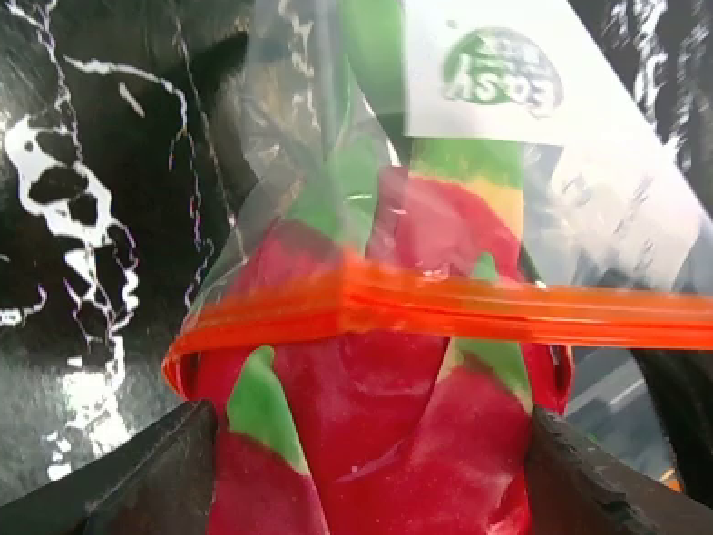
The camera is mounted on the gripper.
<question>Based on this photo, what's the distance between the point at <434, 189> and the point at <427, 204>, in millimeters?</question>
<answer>5 mm</answer>
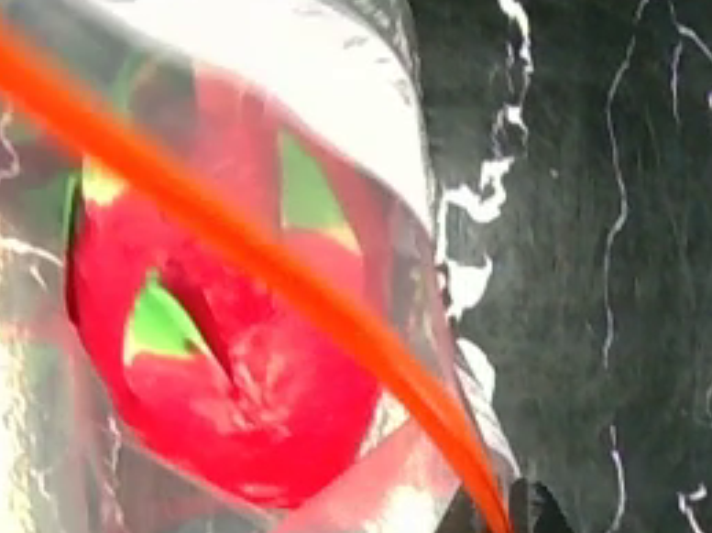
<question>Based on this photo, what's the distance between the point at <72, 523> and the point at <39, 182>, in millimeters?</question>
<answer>118 mm</answer>
